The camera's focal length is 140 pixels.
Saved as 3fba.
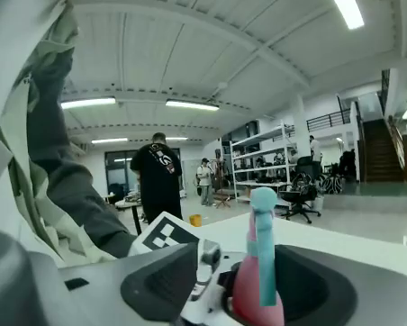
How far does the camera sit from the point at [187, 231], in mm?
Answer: 160 mm.
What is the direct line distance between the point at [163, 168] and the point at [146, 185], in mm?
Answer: 226 mm.
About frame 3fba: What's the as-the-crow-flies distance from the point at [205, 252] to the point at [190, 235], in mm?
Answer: 28 mm.
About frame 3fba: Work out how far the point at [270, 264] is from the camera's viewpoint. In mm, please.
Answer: 64 mm.
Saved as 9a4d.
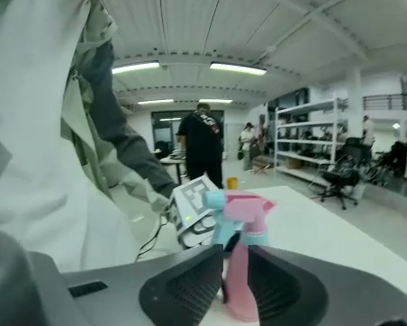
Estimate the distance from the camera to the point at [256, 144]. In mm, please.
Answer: 3990 mm.
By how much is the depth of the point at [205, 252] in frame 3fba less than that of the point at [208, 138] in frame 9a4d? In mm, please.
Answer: 1357 mm.
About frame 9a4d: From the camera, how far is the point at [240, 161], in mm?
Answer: 5167 mm.
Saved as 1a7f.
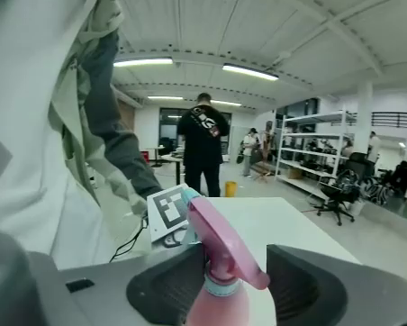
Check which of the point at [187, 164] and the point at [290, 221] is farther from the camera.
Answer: The point at [187, 164].
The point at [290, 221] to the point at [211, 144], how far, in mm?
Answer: 1115 mm.
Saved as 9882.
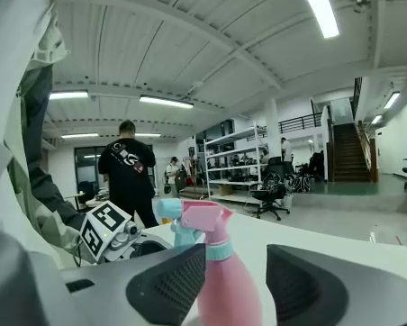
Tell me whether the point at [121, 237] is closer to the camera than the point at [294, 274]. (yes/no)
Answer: No.
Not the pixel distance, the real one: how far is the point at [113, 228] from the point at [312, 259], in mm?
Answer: 285 mm.
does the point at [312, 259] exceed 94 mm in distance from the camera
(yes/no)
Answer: No.
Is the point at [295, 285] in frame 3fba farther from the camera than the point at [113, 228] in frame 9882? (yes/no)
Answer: No.
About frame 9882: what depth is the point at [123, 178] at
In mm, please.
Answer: 1234 mm.
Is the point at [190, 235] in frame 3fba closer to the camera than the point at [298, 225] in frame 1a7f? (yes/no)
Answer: Yes.
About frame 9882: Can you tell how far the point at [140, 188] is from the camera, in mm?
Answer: 1321 mm.
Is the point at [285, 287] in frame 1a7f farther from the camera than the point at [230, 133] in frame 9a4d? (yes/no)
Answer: No.
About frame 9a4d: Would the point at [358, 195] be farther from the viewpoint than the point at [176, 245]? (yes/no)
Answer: Yes.
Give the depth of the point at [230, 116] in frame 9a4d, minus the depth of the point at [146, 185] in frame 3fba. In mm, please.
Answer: 4131 mm.
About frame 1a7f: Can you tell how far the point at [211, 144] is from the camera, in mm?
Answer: 1424 mm.
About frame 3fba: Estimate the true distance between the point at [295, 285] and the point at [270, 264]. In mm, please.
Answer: 20 mm.
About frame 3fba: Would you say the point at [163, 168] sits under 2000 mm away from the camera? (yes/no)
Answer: Yes.
